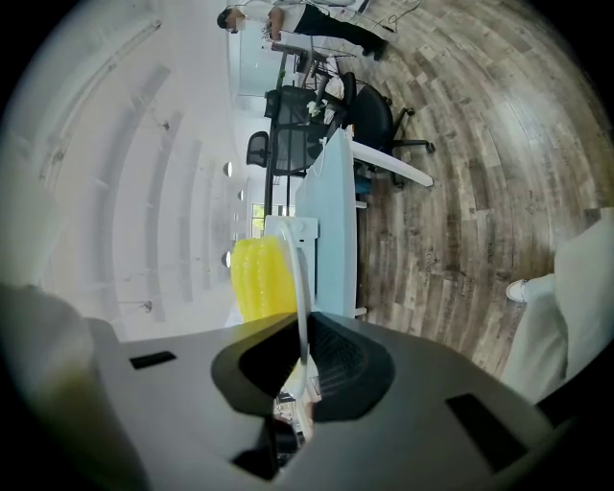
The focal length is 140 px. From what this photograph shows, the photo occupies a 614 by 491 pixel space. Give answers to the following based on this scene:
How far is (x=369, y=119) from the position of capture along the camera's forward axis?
0.692 meters

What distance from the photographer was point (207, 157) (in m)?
4.027

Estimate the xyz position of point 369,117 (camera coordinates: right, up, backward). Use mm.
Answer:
(386, 784, -689)

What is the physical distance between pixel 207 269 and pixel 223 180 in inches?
134.14

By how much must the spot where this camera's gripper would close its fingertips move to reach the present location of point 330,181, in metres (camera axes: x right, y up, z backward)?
(0.103, 0.313, -0.470)

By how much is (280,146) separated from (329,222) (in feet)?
2.831

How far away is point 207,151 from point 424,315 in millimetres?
6369

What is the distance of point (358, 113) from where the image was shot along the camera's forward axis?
0.790 m

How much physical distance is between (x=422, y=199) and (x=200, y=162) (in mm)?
5834

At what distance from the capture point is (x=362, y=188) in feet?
4.429

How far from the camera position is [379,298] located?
1241 millimetres

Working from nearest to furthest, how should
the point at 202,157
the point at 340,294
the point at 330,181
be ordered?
the point at 340,294, the point at 330,181, the point at 202,157

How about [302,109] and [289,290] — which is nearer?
[289,290]

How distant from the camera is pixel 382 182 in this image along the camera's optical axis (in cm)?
120.3

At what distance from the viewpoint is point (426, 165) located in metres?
0.766

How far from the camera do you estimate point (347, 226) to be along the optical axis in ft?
1.606

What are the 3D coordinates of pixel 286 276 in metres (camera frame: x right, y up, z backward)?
(-0.015, -0.024, -0.102)

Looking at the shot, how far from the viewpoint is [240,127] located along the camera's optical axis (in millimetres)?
3448

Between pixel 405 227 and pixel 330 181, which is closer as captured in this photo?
pixel 330 181

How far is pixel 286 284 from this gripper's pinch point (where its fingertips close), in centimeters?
2.5

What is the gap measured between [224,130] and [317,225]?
493.3cm

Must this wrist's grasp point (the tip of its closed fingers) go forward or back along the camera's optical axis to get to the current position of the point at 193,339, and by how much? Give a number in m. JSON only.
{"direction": "back", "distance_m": 0.053}

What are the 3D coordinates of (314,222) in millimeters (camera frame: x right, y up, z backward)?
(30, 99, -663)

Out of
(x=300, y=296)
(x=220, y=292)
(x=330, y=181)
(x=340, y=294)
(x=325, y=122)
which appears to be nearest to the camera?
(x=300, y=296)

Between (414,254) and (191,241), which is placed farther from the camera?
(191,241)

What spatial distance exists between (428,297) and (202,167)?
6.204 meters

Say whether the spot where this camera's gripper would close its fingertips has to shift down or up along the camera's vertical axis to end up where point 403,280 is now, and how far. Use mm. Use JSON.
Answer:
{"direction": "down", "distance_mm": 239}
